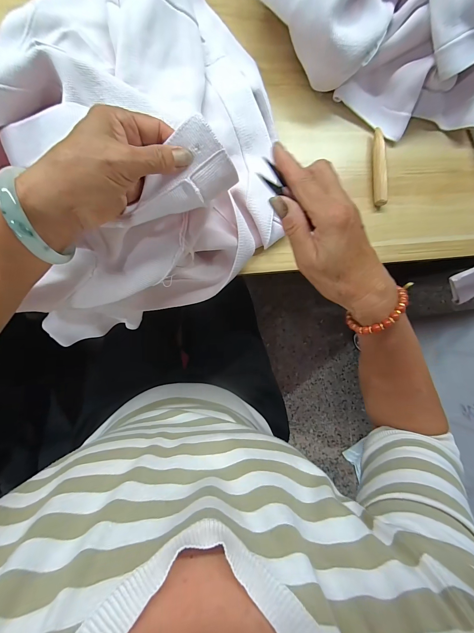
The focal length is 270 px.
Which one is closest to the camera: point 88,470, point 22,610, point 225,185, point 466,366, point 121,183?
point 22,610

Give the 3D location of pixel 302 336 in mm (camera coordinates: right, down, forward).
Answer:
(290, 88, 1185)

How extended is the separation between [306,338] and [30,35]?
1119mm

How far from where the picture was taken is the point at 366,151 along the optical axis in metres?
0.442

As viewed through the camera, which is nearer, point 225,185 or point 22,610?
point 22,610

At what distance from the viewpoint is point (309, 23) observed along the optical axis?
35.5 centimetres

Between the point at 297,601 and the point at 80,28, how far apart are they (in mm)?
624

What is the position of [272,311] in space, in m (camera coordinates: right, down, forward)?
(0.157, -0.024, 1.160)

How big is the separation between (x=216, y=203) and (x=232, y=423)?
0.290 metres

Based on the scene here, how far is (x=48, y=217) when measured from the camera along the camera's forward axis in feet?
0.614

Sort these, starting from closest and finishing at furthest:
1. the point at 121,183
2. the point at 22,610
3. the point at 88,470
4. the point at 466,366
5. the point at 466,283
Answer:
the point at 22,610
the point at 121,183
the point at 88,470
the point at 466,283
the point at 466,366

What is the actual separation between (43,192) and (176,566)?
0.247 metres

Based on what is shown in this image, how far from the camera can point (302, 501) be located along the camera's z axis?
0.217m

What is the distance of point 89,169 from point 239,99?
31.3 centimetres

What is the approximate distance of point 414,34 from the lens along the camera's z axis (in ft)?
1.260

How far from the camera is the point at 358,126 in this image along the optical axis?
441 mm

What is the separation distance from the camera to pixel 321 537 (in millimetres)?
188

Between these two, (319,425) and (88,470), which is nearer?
(88,470)

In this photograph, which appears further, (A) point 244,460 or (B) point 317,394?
(B) point 317,394

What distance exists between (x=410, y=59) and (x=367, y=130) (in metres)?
0.102

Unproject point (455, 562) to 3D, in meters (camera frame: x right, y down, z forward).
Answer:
(0.142, 0.159, 0.172)

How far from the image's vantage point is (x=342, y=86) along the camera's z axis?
0.416m

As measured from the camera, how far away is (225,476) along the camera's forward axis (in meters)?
0.231
